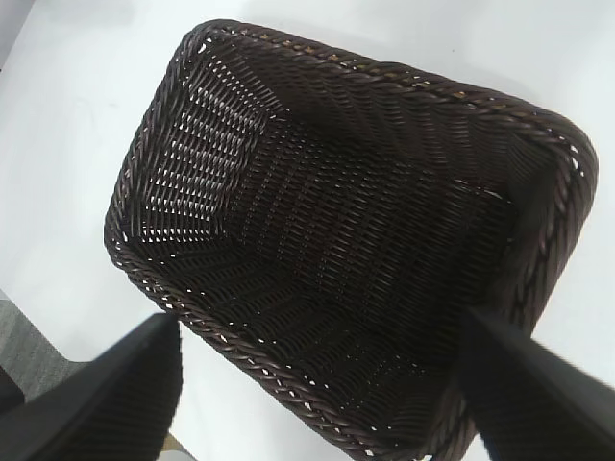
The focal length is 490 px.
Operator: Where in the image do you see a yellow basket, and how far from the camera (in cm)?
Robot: not in frame
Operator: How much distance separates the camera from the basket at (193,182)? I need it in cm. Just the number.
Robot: 40.0
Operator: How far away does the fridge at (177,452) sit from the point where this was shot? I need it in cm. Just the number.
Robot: fridge not found
